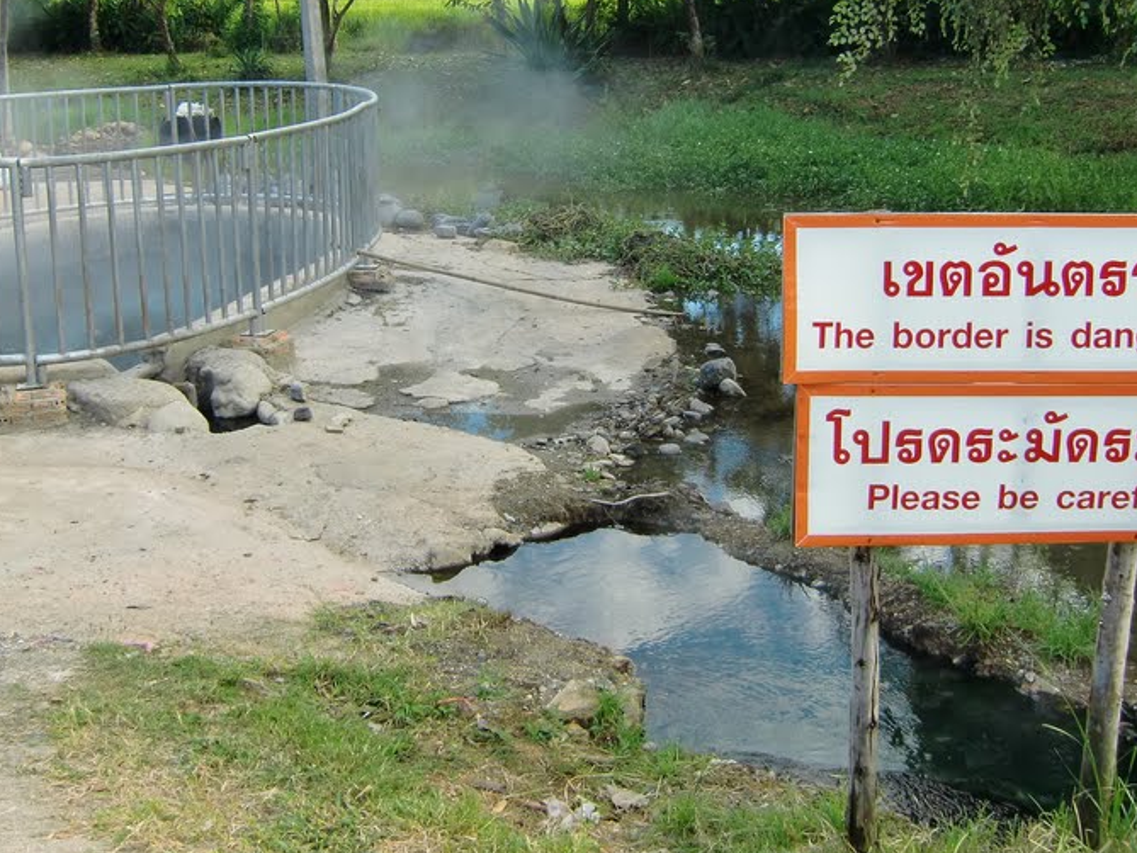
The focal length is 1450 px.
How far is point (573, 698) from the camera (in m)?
4.92
